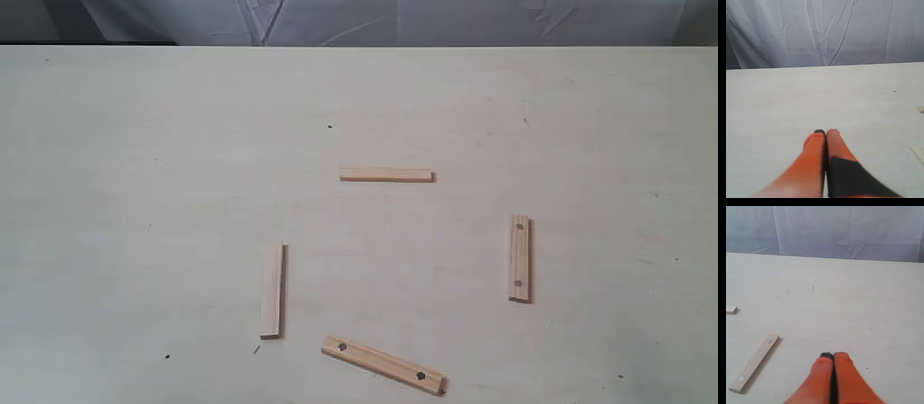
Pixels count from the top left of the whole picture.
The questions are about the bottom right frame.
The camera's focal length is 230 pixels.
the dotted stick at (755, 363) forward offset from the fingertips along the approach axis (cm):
19.2
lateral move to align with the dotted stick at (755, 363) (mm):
116 to the left
